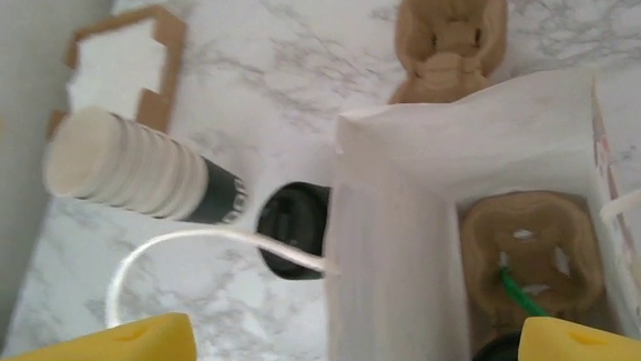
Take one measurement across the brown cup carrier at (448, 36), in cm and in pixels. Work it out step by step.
Real size: about 10.6 cm
Endpoints: (395, 36), (505, 36)
Size in pixels = 505 - 395 = 110 px
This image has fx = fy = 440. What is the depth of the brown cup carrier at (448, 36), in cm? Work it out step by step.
Depth = focal length * real size / size in pixels = 440 * 10.6 / 110 = 42.4 cm
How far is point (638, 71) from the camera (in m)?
0.407
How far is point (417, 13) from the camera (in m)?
0.451
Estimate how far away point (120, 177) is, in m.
0.385
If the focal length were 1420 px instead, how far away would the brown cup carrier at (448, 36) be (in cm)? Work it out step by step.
Depth = focal length * real size / size in pixels = 1420 * 10.6 / 110 = 136.8 cm
